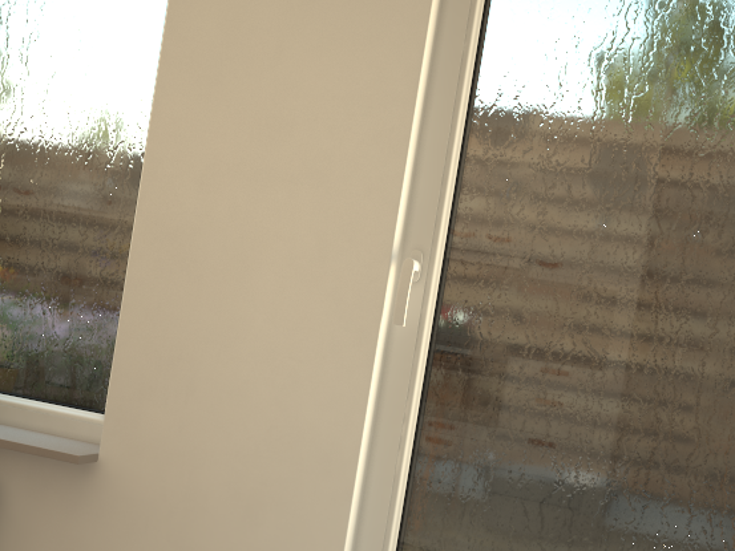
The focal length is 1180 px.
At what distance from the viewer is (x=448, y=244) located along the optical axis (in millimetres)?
2818

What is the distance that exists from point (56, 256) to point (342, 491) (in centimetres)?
107

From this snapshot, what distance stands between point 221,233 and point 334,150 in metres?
0.34

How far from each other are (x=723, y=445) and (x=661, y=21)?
967 mm

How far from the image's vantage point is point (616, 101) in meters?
2.73

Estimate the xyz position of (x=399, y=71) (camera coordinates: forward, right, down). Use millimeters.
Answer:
(2766, 74, -472)

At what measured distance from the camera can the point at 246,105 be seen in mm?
2876

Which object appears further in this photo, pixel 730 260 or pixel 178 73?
pixel 178 73

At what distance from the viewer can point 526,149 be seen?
2.78 meters

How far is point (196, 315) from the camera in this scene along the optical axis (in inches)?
113

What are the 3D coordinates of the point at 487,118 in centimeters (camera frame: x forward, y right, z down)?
(282, 28, -37)

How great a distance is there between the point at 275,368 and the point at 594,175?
0.87m

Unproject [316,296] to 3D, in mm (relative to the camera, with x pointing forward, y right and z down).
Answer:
(2784, -119, 51)

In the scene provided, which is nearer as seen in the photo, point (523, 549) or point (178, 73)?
point (523, 549)

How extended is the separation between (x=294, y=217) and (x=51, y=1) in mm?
1021

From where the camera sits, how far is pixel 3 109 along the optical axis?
129 inches

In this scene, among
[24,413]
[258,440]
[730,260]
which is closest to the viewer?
[730,260]

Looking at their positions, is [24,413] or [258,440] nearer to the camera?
[258,440]

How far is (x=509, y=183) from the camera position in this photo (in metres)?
2.79

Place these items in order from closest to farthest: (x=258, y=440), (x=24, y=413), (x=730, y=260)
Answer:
(x=730, y=260)
(x=258, y=440)
(x=24, y=413)

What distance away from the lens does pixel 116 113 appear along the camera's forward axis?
3.18 m

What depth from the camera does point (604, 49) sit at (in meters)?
2.75

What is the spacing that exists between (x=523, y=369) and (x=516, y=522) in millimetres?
357
